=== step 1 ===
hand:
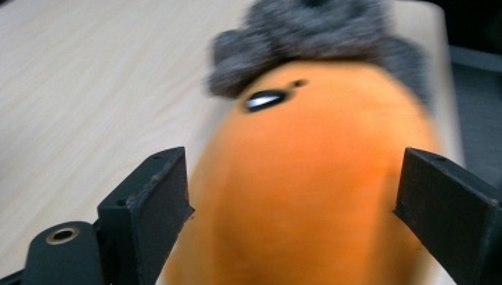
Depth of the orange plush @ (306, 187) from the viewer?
about 107 mm

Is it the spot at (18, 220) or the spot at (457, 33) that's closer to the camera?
the spot at (18, 220)

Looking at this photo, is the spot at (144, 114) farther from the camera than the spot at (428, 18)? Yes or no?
no

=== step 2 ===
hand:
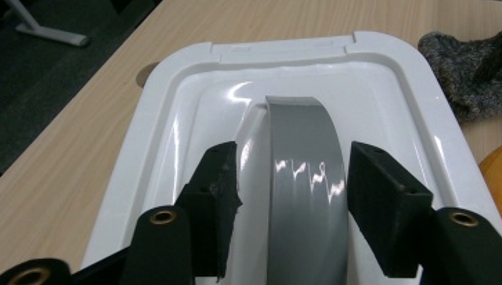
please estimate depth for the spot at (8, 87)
about 1553 mm

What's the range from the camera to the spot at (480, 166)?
about 199 mm

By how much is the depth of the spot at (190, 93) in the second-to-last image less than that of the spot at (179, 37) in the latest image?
140 mm

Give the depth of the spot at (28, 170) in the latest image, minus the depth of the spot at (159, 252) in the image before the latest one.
258 mm

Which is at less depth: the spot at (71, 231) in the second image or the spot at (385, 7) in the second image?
the spot at (71, 231) in the second image

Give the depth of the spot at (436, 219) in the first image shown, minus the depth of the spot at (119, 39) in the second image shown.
-1582 mm

